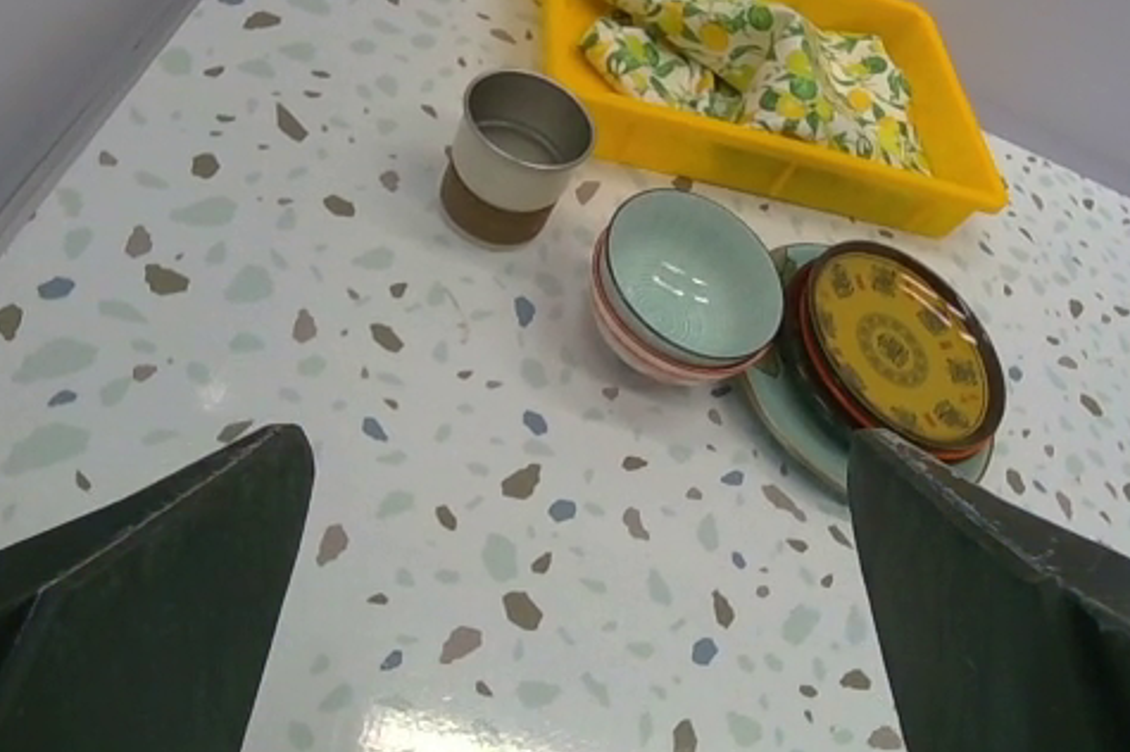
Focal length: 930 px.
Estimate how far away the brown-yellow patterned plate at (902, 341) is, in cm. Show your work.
Physical size ~ 14.8 cm
Opposite edges: (824, 258), (987, 437)
Size in pixels = sqrt((987 - 824)**2 + (437 - 258)**2) = 242 px
Depth = focal length * physical size / size in pixels = 930 * 14.8 / 242 = 56.9 cm
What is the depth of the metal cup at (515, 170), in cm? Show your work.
Physical size ~ 10.4 cm
Opposite edges: (494, 247), (541, 77)
Size in pixels = sqrt((541 - 494)**2 + (247 - 77)**2) = 176 px
Depth = focal length * physical size / size in pixels = 930 * 10.4 / 176 = 55.0 cm
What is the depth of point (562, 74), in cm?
58.5
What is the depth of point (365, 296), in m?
0.509
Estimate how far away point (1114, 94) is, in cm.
88.4
